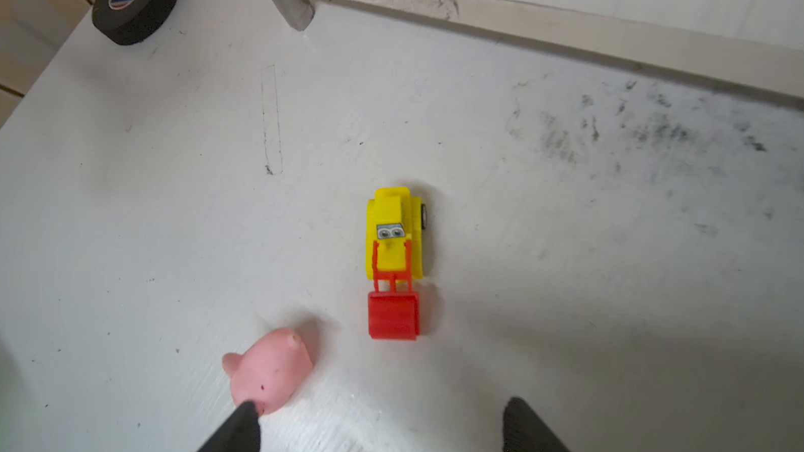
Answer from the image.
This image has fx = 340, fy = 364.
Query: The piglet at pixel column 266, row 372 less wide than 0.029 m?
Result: No
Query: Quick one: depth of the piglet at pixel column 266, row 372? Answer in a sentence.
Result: The distance from the camera to the piglet at pixel column 266, row 372 comes out to 0.169 m.
